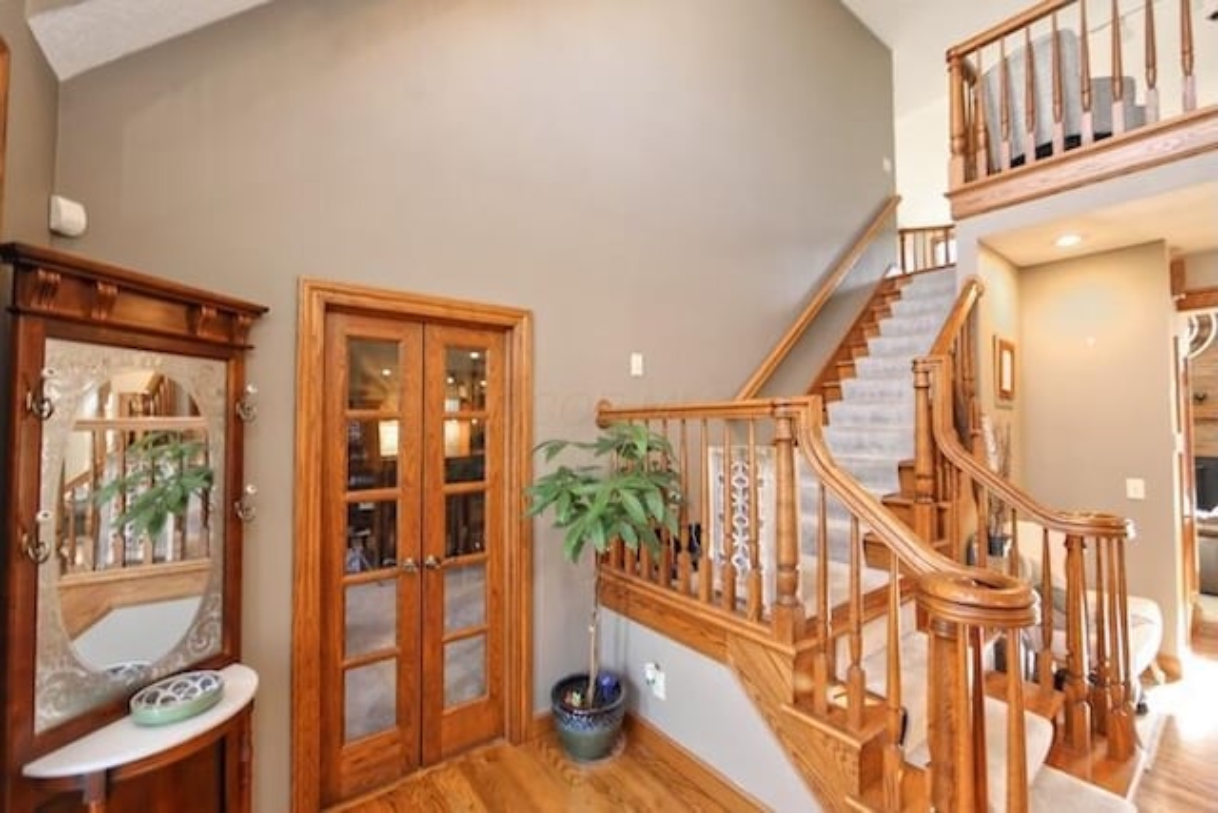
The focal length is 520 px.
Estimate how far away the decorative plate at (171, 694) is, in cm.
146.3
